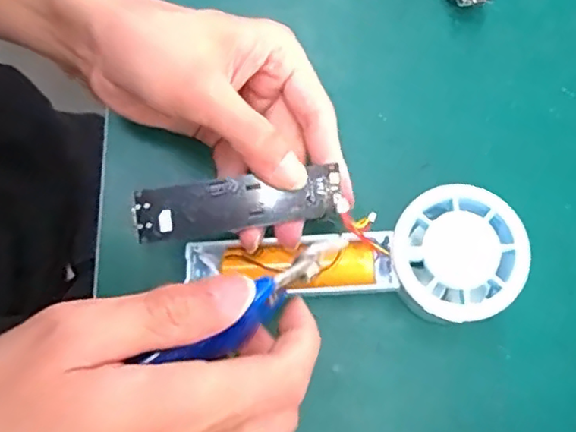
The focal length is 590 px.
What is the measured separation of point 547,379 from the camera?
0.298 metres

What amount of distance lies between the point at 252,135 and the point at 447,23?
0.166 metres

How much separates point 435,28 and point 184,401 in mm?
256

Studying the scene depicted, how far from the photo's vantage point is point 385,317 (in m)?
0.296

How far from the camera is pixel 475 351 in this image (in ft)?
0.979

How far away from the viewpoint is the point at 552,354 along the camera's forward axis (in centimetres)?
30.2

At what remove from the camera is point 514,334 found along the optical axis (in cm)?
30.3

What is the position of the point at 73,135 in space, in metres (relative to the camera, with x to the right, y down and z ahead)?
(-0.179, -0.069, 0.511)

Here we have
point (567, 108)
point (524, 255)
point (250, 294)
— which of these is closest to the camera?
point (250, 294)

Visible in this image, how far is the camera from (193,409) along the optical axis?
0.192 meters

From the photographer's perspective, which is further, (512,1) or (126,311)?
(512,1)

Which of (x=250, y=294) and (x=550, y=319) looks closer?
(x=250, y=294)

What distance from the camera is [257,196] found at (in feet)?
0.885

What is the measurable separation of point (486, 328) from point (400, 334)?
46 millimetres

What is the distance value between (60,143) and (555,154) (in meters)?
0.380

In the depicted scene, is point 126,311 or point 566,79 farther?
point 566,79

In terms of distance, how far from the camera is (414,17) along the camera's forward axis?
1.131ft

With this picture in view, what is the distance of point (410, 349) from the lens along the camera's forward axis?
11.60 inches

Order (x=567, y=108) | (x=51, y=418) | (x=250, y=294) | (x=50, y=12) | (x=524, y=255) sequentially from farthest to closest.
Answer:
1. (x=567, y=108)
2. (x=50, y=12)
3. (x=524, y=255)
4. (x=250, y=294)
5. (x=51, y=418)

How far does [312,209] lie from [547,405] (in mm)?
154

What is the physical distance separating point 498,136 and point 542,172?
32 mm

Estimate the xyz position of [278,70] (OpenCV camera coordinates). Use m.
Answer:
(-0.004, -0.068, 0.270)

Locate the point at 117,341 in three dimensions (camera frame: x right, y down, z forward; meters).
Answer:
(-0.051, 0.037, 0.192)
